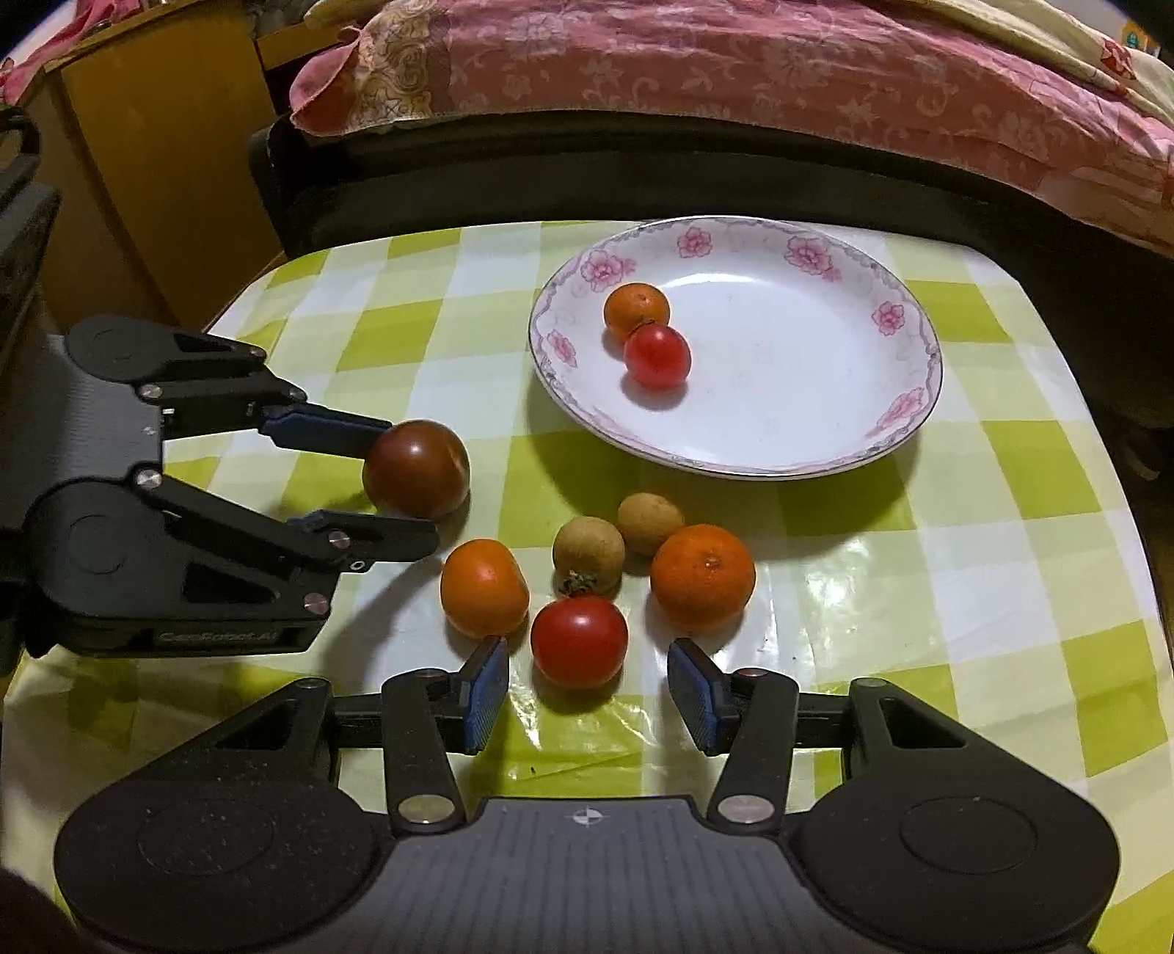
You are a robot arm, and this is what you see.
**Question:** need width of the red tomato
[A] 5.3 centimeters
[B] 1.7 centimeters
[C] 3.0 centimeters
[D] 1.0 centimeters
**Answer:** C

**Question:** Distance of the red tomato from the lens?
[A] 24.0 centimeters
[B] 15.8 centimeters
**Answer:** B

